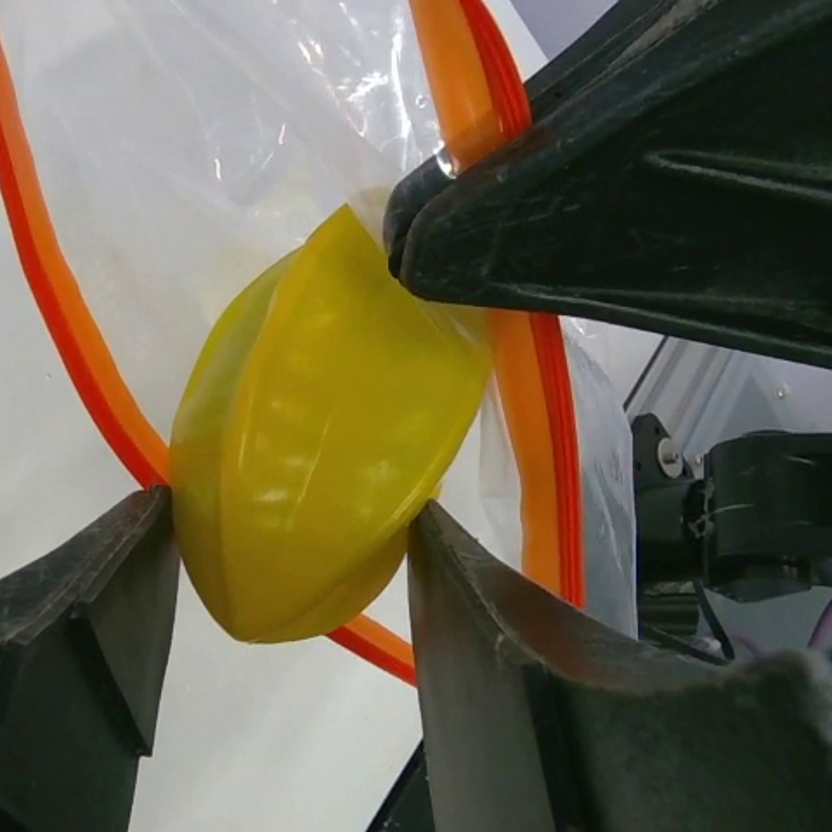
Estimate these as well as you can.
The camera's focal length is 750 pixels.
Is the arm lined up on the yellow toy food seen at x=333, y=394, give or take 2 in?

yes

